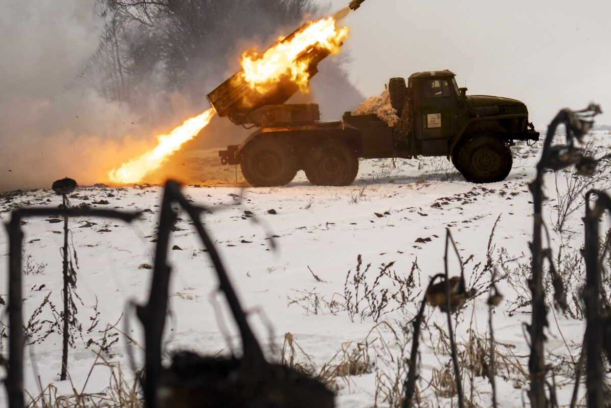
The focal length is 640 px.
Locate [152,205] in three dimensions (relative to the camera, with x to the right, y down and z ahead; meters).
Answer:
(-2.40, 0.05, 10.69)

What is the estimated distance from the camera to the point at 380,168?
15929mm

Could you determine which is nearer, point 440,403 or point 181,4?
point 440,403

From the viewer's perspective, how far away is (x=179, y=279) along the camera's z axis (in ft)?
21.9

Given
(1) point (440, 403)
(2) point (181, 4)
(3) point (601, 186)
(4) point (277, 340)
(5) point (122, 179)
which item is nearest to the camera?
(1) point (440, 403)

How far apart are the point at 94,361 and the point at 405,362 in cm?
238

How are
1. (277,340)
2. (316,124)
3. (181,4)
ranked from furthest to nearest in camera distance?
(181,4) > (316,124) > (277,340)

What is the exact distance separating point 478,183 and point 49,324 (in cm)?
856

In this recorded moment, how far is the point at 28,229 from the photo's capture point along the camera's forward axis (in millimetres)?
10072

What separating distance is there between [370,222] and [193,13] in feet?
71.4

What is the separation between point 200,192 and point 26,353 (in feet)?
22.8

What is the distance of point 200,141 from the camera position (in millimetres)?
30126

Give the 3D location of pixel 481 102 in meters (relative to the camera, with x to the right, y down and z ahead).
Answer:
(3.47, -1.98, 12.24)

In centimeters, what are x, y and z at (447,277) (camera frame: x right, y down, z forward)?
(27, 14, 117)

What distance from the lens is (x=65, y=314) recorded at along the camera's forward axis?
342 cm

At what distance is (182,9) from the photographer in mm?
28454

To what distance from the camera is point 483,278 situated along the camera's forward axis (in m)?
5.72

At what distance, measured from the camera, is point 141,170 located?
15514mm

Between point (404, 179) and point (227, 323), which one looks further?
point (404, 179)

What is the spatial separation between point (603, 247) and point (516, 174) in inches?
503

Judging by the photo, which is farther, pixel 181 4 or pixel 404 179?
pixel 181 4

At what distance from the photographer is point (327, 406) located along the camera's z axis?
2.10 ft

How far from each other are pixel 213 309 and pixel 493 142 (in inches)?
303
